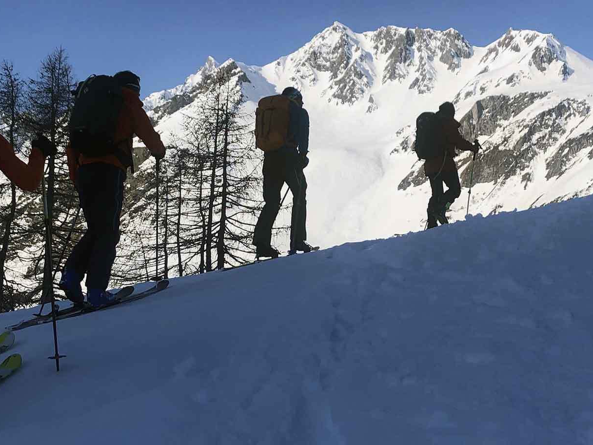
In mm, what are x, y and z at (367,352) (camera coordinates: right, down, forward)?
(459, 853, 3678)

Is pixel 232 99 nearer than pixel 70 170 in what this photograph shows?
No

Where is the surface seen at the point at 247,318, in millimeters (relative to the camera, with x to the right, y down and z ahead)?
(-412, 781, 4520)

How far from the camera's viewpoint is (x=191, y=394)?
325 centimetres

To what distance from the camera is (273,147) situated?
8500mm

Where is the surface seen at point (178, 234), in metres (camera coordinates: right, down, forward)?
(-4.32, 0.43, 19.95)

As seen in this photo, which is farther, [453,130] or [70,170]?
[453,130]

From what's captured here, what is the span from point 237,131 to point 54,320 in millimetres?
17372

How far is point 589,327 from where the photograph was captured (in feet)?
12.2

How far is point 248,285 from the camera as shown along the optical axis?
19.3 ft

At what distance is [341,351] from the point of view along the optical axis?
12.2ft

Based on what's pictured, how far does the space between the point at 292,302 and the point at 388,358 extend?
1.40 metres

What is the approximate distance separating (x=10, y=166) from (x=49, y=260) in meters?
1.48

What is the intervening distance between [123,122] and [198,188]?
15752mm

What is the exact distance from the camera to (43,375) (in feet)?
12.6

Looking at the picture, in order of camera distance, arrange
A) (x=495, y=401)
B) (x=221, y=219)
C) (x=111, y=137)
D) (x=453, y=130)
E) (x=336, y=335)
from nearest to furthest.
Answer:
(x=495, y=401)
(x=336, y=335)
(x=111, y=137)
(x=453, y=130)
(x=221, y=219)

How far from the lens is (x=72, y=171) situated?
5422mm

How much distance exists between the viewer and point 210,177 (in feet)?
67.7

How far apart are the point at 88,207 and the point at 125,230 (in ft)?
45.7

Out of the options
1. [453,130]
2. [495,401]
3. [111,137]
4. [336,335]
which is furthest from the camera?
[453,130]

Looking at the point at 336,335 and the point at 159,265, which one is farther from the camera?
the point at 159,265

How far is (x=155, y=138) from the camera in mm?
5154

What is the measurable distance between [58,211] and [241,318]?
12239 mm
